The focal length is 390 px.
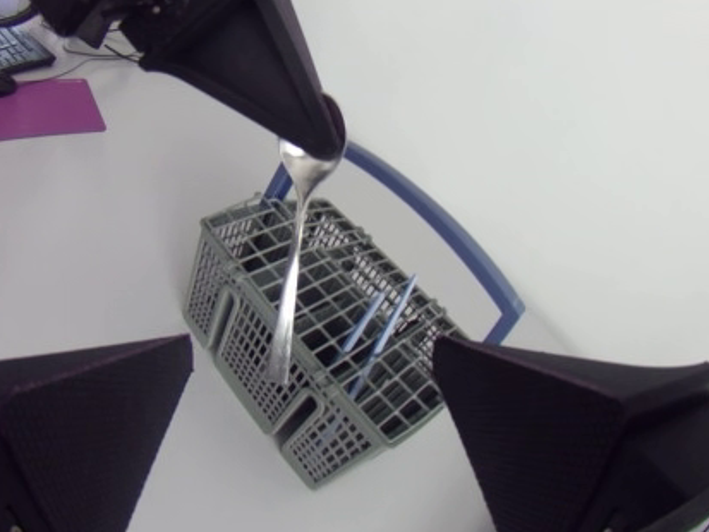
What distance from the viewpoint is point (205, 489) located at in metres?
0.246

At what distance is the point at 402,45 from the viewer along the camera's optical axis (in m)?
0.766

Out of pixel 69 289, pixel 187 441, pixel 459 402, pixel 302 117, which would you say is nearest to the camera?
pixel 459 402

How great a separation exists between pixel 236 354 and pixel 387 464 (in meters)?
0.176

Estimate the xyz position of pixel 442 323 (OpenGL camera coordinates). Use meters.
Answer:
(0.077, -0.051, -0.335)

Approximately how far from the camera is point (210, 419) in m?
0.292

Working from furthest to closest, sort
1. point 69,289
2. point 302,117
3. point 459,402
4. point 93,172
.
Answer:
point 93,172, point 69,289, point 302,117, point 459,402

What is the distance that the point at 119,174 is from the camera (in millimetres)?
453

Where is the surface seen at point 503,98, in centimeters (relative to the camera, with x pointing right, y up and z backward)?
(29.1, 31.2, -65.8)

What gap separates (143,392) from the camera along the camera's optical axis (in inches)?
2.70

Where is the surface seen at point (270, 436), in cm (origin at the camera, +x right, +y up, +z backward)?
(-6.9, -14.7, -30.6)

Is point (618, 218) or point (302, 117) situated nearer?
point (302, 117)

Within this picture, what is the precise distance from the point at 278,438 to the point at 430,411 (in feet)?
0.446

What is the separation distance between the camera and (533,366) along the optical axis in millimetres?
67

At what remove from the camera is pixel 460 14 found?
0.660m

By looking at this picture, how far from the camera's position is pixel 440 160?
779 mm

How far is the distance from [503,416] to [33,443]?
8.3 cm

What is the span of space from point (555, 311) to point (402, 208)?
363mm

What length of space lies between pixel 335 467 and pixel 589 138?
643mm

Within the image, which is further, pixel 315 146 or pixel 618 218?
pixel 618 218

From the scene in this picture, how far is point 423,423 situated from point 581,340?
0.567 meters

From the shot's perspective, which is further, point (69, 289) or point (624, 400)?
point (69, 289)

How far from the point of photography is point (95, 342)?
0.283 metres
